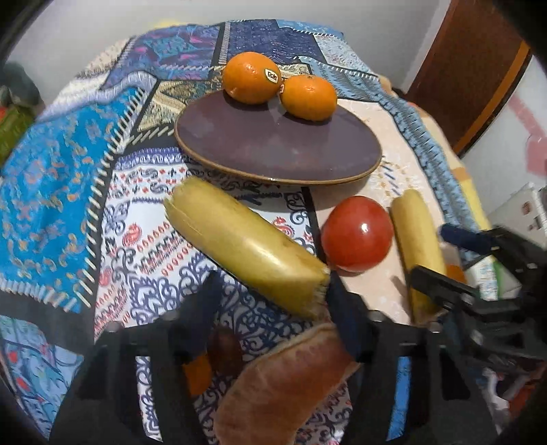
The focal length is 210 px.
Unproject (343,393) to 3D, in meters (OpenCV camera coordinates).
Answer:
(0.043, 0.107, 0.092)

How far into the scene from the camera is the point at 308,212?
0.507 feet

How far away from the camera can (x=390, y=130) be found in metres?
0.23

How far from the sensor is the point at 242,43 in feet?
1.00

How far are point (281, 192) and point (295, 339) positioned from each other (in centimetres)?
10.4

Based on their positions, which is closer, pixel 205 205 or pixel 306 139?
pixel 205 205

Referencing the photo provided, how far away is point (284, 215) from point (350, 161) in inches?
3.18

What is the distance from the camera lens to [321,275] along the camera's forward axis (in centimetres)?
10.6

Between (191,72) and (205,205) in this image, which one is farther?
(191,72)

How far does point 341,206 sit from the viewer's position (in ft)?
0.41

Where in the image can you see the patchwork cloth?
[62, 171]

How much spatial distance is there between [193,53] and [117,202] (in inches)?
12.67

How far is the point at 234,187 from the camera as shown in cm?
15.5

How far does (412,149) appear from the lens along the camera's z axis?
0.726ft

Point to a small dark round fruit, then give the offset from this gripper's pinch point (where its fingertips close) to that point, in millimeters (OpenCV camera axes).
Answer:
[224,353], offset (-26, 36, -37)

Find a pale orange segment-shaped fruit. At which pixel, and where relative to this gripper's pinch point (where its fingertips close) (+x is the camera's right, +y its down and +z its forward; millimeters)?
(284, 387), offset (5, 44, -54)

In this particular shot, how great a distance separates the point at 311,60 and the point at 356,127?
0.21 meters

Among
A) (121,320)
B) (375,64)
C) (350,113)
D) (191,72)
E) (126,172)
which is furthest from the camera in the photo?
(375,64)

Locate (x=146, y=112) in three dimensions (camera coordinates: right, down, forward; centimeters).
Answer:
(-14.8, -12.5, 18.7)

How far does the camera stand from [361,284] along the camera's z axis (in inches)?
5.27
